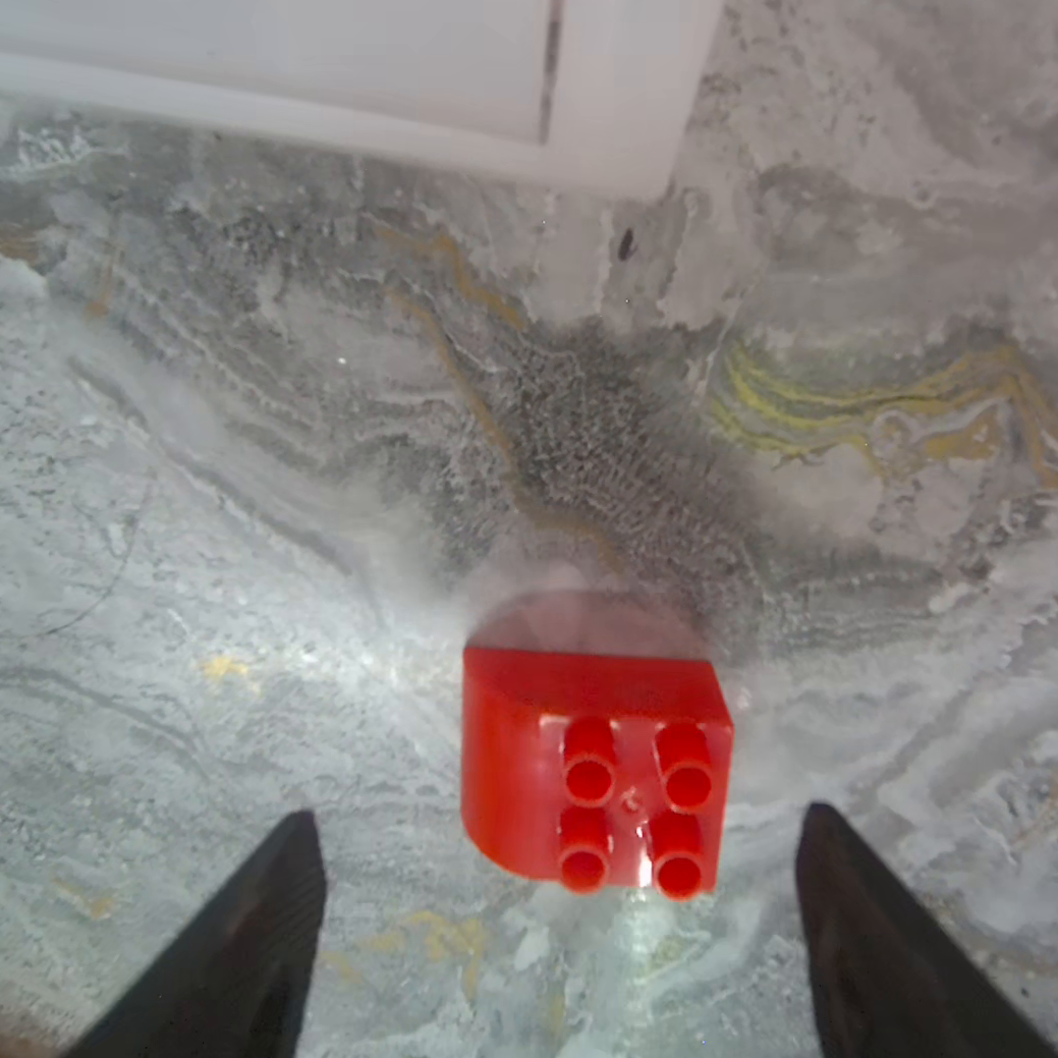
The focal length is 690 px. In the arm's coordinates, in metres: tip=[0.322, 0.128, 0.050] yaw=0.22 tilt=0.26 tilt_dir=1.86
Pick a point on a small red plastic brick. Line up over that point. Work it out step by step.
Small red plastic brick: pixel (593, 739)
Where the gripper would land: (555, 762)
Error right in the image: about 0.006 m
Error up in the image: about 0.004 m
Image right, in the arm's axes = (cos(yaw), sin(yaw)) = (cos(0.22), sin(0.22)) = (0.976, 0.218)
Image up, in the arm's axes = (-sin(yaw), cos(yaw)) = (-0.218, 0.976)
Move = error right * image right + error up * image up = 0.006 * (0.976, 0.218) + 0.004 * (-0.218, 0.976) = (0.005, 0.005) m
New position = tip + move = (0.322, 0.128) + (0.005, 0.005) = (0.327, 0.133) m
Length of the move = sqrt(0.005^2 + 0.005^2) = 0.007 m
Already lined up (within 0.02 m)? 0.007 < 0.02, so yes
